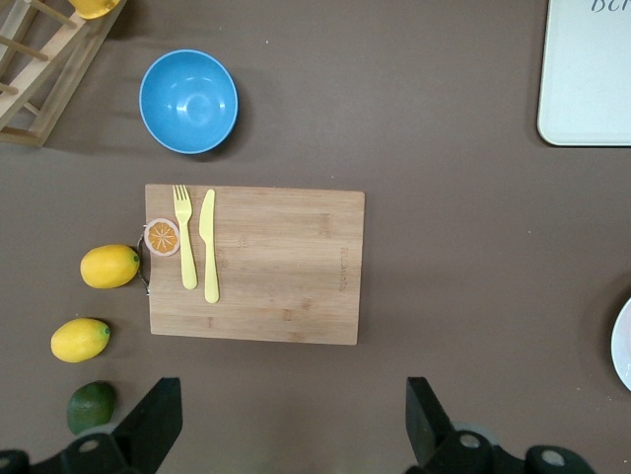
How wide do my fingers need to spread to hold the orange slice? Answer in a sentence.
Measured across, the orange slice comes to 5.3 cm.
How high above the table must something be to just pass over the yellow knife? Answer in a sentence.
The top of the yellow knife is 1.6 cm above the table.
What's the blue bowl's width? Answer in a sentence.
The physical width of the blue bowl comes out to 13.0 cm.
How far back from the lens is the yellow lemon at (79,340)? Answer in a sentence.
The range from the camera to the yellow lemon at (79,340) is 56.5 cm.
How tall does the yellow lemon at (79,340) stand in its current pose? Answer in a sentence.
As it sits, the yellow lemon at (79,340) is 6.2 cm tall.
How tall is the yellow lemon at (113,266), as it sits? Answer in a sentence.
The yellow lemon at (113,266) stands 6.1 cm high.
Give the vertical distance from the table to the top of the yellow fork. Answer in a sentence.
Measured up from the table, the highest point of the yellow fork is at 1.8 cm.
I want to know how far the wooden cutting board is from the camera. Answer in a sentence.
From the viewpoint of this photo, the wooden cutting board is 57.9 cm away.
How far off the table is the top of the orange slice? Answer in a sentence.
The top of the orange slice is 1.7 cm above the table.
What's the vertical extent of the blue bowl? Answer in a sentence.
The blue bowl stands 4.9 cm high.
